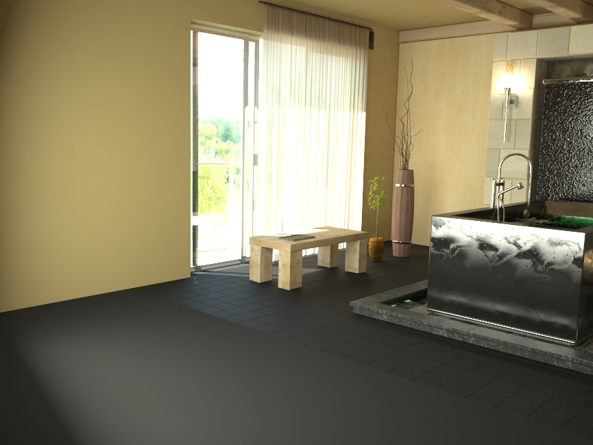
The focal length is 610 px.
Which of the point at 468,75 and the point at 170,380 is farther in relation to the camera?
the point at 468,75

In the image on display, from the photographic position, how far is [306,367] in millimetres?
3455

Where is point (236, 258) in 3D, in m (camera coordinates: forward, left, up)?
(6.23, 0.62, -0.37)

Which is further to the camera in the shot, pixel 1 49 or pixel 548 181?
pixel 548 181

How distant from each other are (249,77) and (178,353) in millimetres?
3391

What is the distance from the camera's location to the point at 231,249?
20.3 ft

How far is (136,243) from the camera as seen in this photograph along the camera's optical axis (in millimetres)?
5125

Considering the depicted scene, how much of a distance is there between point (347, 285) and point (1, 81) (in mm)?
3208

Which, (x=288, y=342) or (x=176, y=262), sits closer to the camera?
(x=288, y=342)

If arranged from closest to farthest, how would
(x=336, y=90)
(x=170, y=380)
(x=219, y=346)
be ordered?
(x=170, y=380) < (x=219, y=346) < (x=336, y=90)

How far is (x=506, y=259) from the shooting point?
4156 millimetres

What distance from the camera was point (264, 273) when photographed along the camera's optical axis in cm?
548

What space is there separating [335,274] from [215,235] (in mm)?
1241

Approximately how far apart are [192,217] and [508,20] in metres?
3.73

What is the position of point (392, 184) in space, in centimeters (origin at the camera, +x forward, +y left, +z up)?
(792, -124, 49)

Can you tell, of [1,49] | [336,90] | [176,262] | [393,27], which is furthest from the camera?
[393,27]

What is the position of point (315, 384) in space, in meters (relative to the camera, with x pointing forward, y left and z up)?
(3.23, -0.10, -0.86)

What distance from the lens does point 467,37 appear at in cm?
707

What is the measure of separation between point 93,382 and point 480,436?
6.34 feet

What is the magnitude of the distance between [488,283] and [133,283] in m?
2.86

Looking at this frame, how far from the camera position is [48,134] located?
14.6ft

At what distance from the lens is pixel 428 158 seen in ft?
24.7

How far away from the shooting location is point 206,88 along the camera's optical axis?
18.7ft
